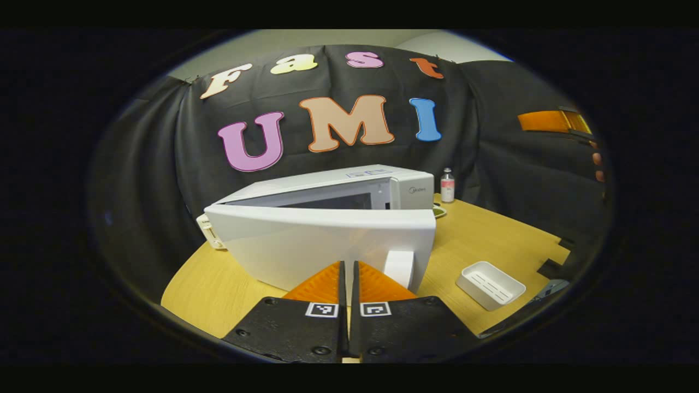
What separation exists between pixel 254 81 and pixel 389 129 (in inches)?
25.26

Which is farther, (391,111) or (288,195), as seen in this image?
(391,111)

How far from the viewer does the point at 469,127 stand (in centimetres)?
65.4

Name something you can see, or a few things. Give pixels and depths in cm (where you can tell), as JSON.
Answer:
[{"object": "white handle", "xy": [400, 267], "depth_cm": 12.9}, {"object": "empty white tray", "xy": [490, 283]}, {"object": "wooden table", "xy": [491, 234], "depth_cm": 37.6}, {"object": "small bottle", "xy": [447, 186], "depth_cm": 65.7}, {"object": "toaster", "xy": [209, 233], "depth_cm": 42.8}]

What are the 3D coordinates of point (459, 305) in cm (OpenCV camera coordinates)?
(18.6, 20.4, 19.8)

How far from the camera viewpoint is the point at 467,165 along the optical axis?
2.359 feet

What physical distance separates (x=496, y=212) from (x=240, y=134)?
1.258m

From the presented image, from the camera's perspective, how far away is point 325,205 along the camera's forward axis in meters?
0.287

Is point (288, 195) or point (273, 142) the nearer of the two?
point (288, 195)

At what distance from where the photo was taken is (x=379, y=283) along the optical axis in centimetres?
10.4

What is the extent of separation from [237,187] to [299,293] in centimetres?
70.8

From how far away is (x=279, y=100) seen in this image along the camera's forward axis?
54.4cm

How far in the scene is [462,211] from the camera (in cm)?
57.4

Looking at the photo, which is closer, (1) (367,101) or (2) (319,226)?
(2) (319,226)

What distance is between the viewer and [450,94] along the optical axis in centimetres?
58.7

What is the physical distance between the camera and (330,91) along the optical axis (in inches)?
22.75

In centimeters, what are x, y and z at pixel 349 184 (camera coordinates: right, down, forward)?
(-0.1, -2.9, 28.2)

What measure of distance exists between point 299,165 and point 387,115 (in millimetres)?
442
